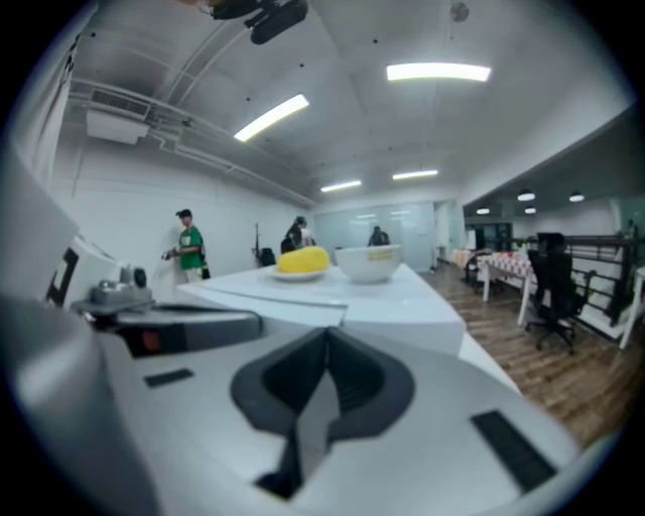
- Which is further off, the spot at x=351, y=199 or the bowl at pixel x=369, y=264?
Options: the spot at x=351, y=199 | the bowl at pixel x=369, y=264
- the spot at x=351, y=199
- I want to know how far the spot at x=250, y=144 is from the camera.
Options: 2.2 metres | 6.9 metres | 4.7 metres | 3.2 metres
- 2.2 metres
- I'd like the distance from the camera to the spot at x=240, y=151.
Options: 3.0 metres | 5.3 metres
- 3.0 metres
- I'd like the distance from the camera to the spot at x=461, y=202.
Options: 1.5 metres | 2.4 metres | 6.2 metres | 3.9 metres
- 3.9 metres
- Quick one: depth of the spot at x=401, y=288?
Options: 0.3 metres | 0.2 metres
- 0.2 metres
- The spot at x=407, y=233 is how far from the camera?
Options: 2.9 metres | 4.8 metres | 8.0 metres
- 4.8 metres
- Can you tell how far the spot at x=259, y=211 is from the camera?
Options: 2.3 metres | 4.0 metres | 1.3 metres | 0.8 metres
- 4.0 metres
